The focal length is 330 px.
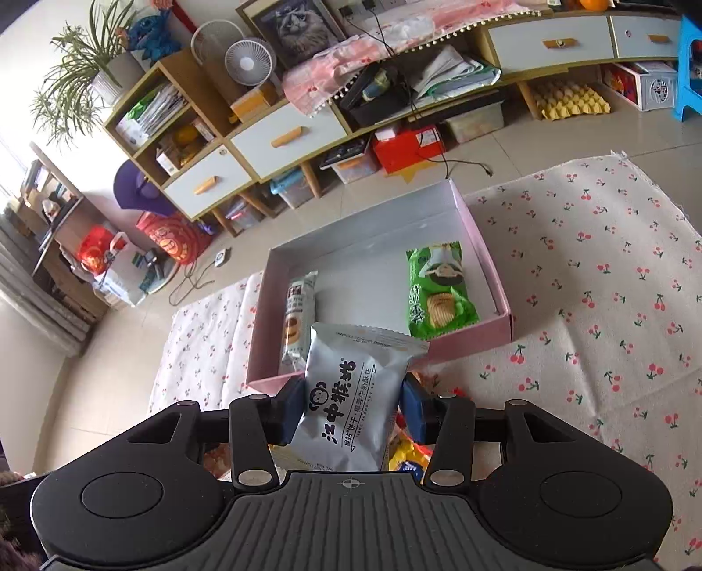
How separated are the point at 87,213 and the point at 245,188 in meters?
1.23

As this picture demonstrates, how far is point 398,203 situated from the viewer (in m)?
0.38

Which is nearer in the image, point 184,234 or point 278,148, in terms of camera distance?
point 278,148

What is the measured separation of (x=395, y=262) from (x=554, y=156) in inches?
31.09

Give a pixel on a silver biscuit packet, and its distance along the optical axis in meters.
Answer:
(351, 395), 0.128 meters

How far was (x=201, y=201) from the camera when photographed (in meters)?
1.18

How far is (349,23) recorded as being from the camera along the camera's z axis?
0.84 meters

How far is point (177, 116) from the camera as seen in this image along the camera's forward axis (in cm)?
87.7

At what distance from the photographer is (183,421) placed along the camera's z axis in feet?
0.24

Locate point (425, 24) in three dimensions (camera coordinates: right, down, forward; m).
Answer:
(0.216, -0.823, 0.693)

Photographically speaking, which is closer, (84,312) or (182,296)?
(182,296)

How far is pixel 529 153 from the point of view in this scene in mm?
829

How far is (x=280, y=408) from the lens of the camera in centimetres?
9.7

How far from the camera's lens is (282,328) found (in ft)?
1.25

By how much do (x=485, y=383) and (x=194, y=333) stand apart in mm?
446

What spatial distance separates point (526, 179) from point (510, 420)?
374 mm

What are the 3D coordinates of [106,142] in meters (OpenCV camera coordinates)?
(-1.201, -0.779, 1.119)

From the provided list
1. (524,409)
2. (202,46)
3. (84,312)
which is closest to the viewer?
(524,409)
